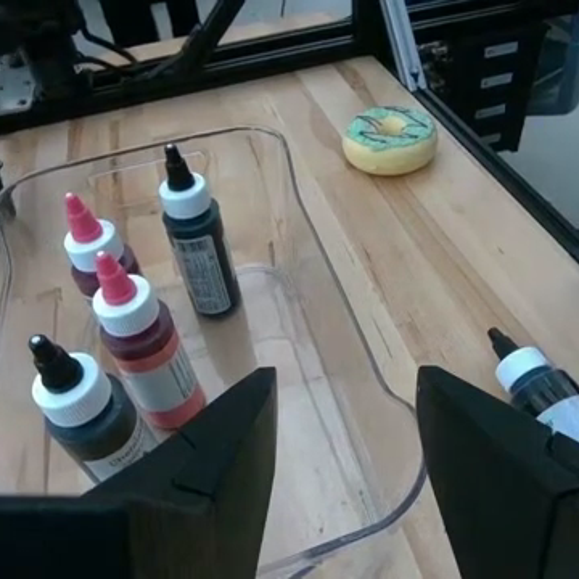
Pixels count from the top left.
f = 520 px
Operator: What would you say the width of the donut at [390, 139] is?
Robot: 8.0 cm.
